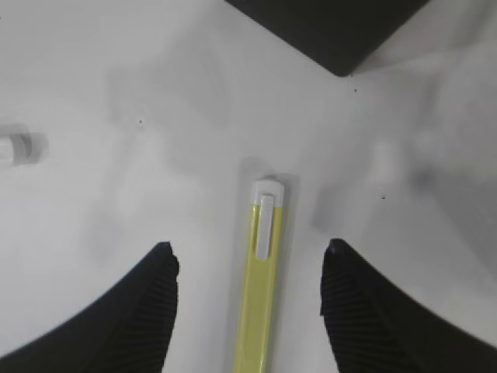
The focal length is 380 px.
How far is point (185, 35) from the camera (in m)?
0.186
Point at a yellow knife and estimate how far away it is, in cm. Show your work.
Pixel: (260, 310)
Edge pixels: (243, 274), (275, 278)
Size in the image = √((275 − 243)² + (278 − 274)²) = 32 px
Actual size ≈ 1.5 cm
Depth = focal length × actual size / size in the image = 380 × 1.5 / 32 = 17.8 cm
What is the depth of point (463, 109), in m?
0.182
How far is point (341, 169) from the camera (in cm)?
18.5
